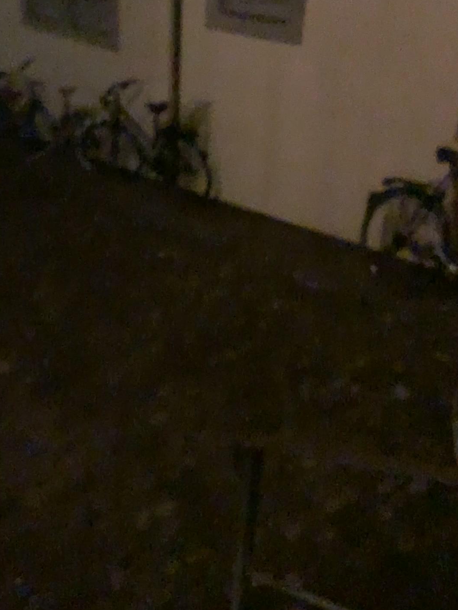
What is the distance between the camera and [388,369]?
389 centimetres

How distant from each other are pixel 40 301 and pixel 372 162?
2.51 metres

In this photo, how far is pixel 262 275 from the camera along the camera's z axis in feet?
16.3

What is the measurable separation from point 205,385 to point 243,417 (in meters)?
0.36

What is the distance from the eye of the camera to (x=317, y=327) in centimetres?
435

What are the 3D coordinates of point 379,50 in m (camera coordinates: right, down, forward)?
(1.01, -1.72, 4.68)

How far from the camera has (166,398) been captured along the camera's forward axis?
363cm

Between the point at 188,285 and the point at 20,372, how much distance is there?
4.62 ft

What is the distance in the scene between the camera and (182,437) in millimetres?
3345

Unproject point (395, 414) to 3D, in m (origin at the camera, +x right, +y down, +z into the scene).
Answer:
(0.81, 0.53, 3.48)

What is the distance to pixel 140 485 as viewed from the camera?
3.04 m

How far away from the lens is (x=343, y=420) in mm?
3437

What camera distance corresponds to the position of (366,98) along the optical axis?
4868 millimetres

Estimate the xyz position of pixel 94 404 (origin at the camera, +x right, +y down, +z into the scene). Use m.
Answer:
(-0.68, 0.51, 3.56)

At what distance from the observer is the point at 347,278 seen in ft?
16.0
